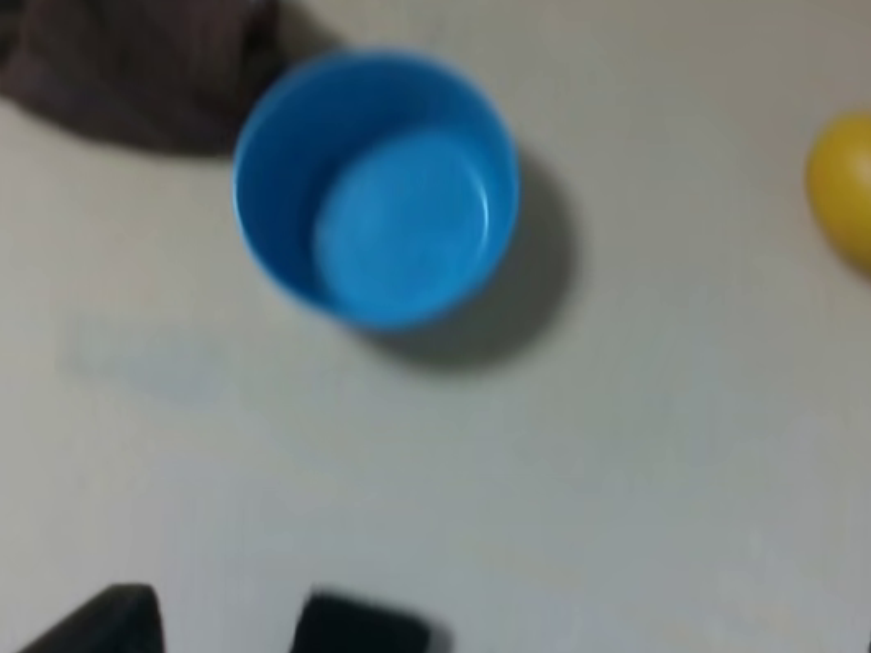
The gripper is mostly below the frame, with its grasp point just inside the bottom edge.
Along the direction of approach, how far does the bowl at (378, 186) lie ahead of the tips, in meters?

0.348 m.

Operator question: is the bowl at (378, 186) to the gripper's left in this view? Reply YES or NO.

YES.

